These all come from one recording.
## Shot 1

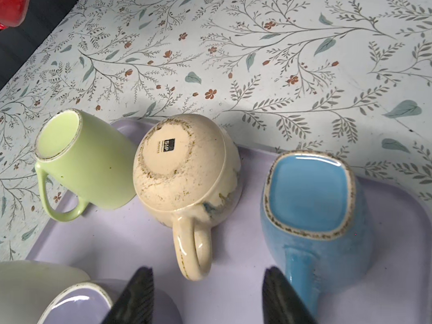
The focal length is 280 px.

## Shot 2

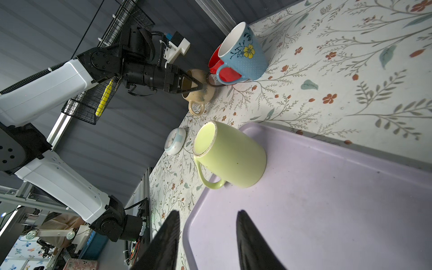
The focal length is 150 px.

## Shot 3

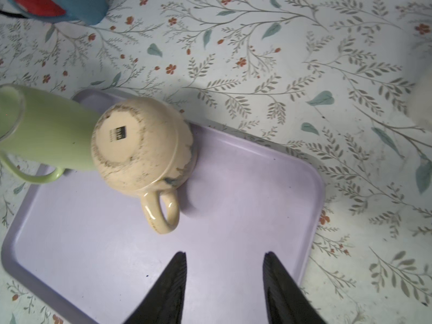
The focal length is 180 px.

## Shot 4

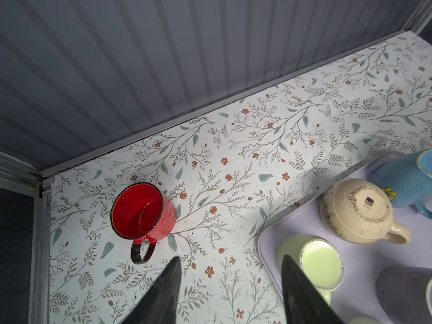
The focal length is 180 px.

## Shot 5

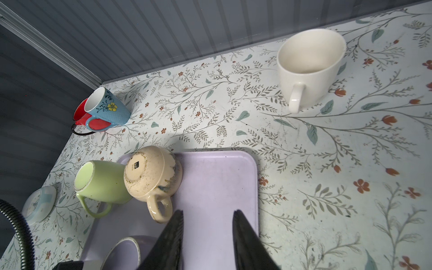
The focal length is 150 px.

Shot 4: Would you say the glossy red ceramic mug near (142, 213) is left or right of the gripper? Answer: left
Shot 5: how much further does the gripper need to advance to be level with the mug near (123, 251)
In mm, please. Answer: 66
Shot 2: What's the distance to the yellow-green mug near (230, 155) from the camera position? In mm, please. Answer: 214
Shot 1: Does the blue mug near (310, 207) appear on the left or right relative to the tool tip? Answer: right
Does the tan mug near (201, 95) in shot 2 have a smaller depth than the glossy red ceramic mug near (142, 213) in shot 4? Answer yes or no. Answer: No
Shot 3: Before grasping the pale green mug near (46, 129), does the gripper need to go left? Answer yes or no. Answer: Yes
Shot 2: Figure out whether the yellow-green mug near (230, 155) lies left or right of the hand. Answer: right
